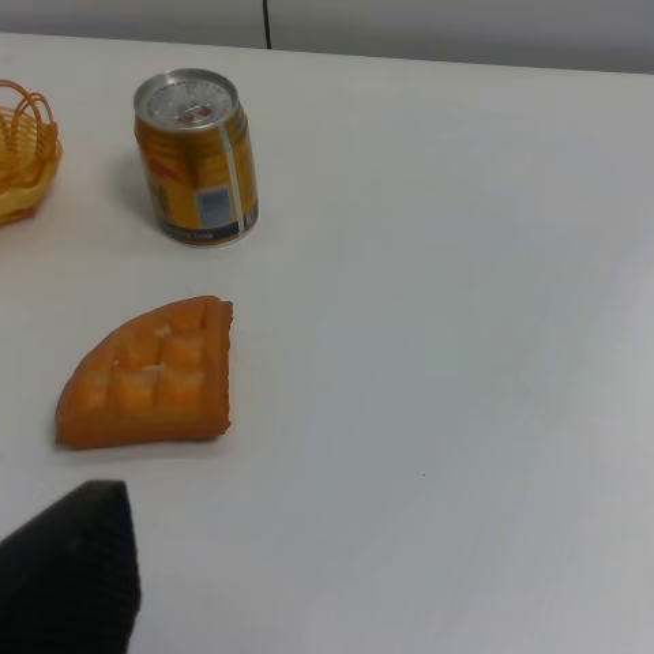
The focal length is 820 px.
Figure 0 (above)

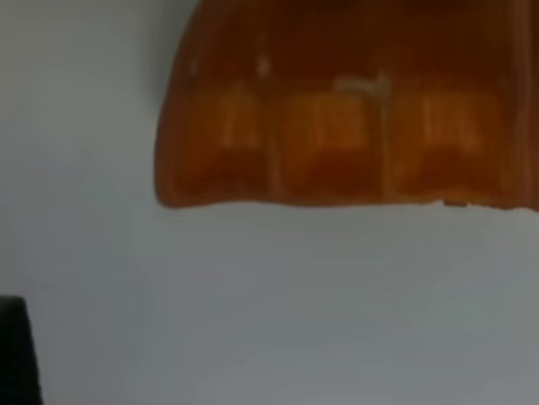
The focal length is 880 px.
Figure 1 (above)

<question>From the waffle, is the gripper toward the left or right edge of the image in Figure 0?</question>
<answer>Right</answer>
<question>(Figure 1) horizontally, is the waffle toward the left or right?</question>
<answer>Right</answer>
